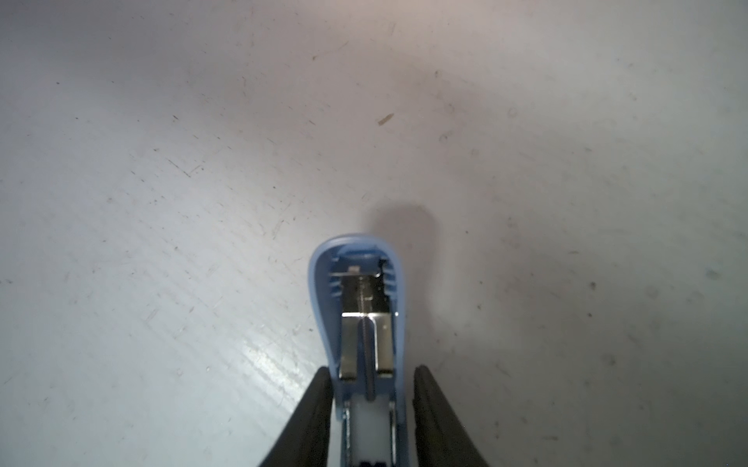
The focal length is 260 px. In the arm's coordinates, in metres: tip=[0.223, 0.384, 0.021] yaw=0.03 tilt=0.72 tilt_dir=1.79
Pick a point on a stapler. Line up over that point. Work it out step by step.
Stapler: at (364, 308)
Spot straight below the gripper: (369, 378)
Error right in the picture ≈ 0.001 m
Error up in the picture ≈ 0.024 m
Picture right, in the arm's axes = (cos(yaw), sin(yaw)) = (cos(0.03), sin(0.03)) = (1.000, 0.030)
Picture up, in the arm's axes = (-sin(yaw), cos(yaw)) = (-0.030, 1.000)
Move = error right × picture right + error up × picture up = 0.001 × (1.000, 0.030) + 0.024 × (-0.030, 1.000) = (0.000, 0.024) m
New position = tip + move = (0.223, 0.384) + (0.000, 0.024) = (0.223, 0.408) m
Length of the move = √(0.000² + 0.024²) = 0.024 m
Already lined up (within 0.02 m)? 0.024 ≥ 0.02, so no
